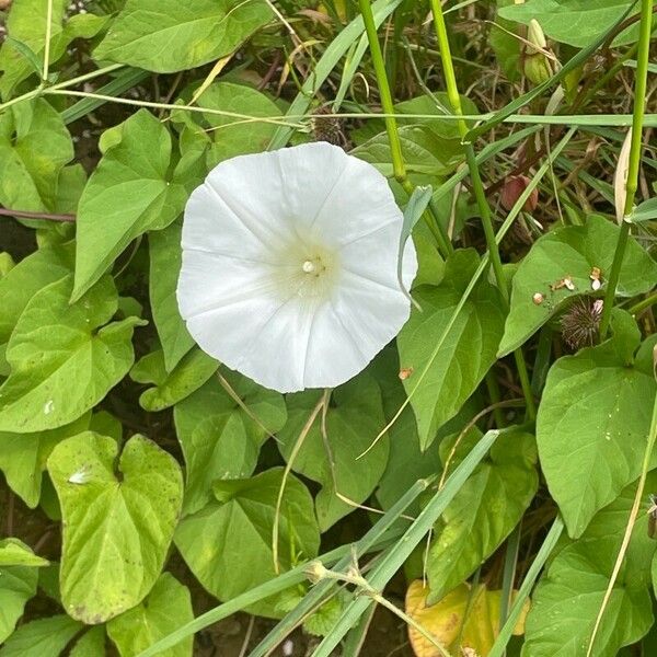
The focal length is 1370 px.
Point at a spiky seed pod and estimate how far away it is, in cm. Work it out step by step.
Pixel: (581, 322)
Edges: (572, 348), (590, 299)
Span in the image = √((590 − 572)² + (348 − 299)²) = 52 px
Actual span ≈ 1.4 cm
Depth = focal length × actual span ÷ span in the image = 1370 × 1.4 ÷ 52 = 36.9 cm
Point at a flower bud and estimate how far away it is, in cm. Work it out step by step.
Pixel: (537, 56)
Edges: (533, 19), (540, 83)
Span in the image = √((540 − 533)² + (83 − 19)²) = 64 px
Actual span ≈ 1.8 cm
Depth = focal length × actual span ÷ span in the image = 1370 × 1.8 ÷ 64 = 38.5 cm
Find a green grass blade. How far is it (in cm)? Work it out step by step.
Pixel: (406, 543)
Edges: (319, 655), (496, 429)
Span in the image = √((496 − 319)² + (655 − 429)²) = 287 px
Actual span ≈ 7.4 cm
Depth = focal length × actual span ÷ span in the image = 1370 × 7.4 ÷ 287 = 35.3 cm
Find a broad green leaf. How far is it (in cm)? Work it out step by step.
Pixel: (594, 425)
Edges: (569, 534), (620, 311)
Span in the image = √((620 − 569)² + (534 − 311)²) = 229 px
Actual span ≈ 6.0 cm
Depth = focal length × actual span ÷ span in the image = 1370 × 6.0 ÷ 229 = 35.9 cm
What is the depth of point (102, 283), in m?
0.413
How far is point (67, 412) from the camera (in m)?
0.404
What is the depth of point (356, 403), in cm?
41.2
